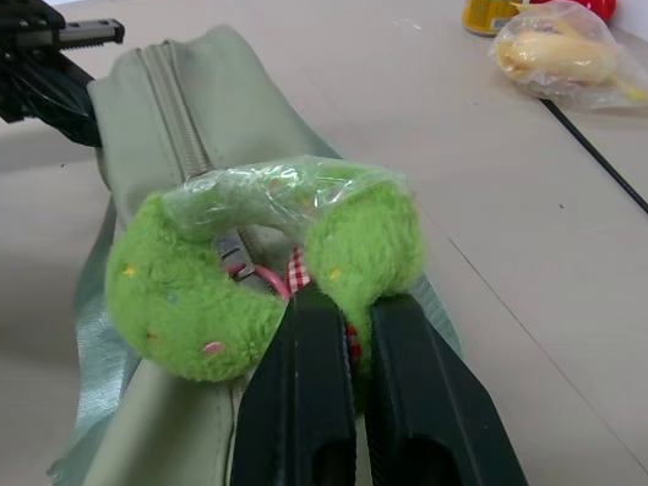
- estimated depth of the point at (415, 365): 2.7 inches
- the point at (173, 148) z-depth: 5.4 inches
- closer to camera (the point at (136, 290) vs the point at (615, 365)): the point at (136, 290)
